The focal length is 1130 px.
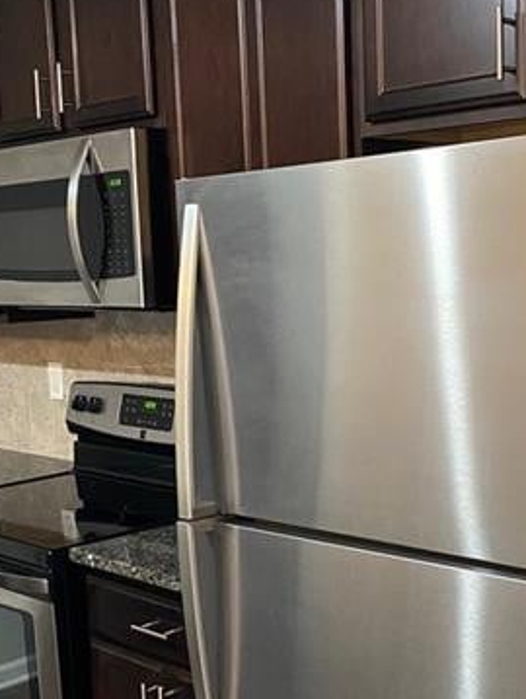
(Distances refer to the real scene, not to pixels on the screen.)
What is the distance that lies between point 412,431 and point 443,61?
0.84 metres

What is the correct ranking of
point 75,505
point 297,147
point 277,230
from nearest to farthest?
point 277,230 → point 297,147 → point 75,505

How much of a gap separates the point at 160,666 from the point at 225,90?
127 centimetres

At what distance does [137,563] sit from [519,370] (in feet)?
4.07

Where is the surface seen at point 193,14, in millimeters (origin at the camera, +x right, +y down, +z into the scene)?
(-151, -739, 2631)

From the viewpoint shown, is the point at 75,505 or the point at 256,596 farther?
the point at 75,505

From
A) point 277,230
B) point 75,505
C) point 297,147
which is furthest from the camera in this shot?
point 75,505

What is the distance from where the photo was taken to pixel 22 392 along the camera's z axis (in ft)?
12.8

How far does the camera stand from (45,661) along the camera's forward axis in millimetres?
2597

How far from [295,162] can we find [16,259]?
1030mm

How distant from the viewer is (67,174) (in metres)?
2.89

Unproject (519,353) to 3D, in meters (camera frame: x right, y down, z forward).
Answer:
(0.33, 0.01, 1.44)

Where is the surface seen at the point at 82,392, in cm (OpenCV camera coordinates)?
(-54, 13, 340)

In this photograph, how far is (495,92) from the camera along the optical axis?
6.67 ft

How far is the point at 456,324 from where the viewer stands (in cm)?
151

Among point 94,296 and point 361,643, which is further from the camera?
point 94,296

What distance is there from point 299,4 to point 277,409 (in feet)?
3.27

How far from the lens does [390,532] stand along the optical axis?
5.30 ft

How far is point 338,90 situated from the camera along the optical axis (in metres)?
2.33

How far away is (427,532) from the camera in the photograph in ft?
5.13

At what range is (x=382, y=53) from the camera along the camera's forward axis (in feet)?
7.32

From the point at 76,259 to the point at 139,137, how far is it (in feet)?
1.09
